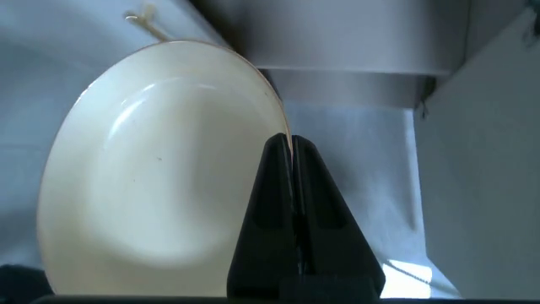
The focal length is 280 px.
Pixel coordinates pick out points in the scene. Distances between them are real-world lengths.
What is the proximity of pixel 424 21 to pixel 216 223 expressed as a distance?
0.56 metres

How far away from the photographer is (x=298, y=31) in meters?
0.59

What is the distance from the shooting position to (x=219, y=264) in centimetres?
15.0

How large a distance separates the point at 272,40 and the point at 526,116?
18.06 inches

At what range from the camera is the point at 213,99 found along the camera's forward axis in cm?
16.8

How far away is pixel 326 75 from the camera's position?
827 mm

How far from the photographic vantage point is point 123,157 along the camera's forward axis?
172 mm

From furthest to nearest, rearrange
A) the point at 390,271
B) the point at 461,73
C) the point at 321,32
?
the point at 390,271
the point at 321,32
the point at 461,73

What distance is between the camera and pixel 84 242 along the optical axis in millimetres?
155

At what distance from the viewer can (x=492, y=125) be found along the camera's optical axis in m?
0.34

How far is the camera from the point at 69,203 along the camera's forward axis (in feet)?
0.51

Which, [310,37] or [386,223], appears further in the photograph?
[386,223]

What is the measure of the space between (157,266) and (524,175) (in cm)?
35.6

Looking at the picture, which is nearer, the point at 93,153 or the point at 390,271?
the point at 93,153

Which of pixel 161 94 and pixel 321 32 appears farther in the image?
pixel 321 32

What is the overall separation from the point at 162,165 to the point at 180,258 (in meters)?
0.06

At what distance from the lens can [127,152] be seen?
17.2 centimetres

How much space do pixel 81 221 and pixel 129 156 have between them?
45 mm

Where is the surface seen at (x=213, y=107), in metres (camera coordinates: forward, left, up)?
(0.168, 0.034, 0.026)

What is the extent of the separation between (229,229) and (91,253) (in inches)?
3.08

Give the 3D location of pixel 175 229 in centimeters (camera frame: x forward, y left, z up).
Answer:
(16.3, 5.6, -4.6)

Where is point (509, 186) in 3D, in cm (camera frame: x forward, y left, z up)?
(31.7, -27.5, -4.0)

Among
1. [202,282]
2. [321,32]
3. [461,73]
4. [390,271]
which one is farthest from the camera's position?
[390,271]
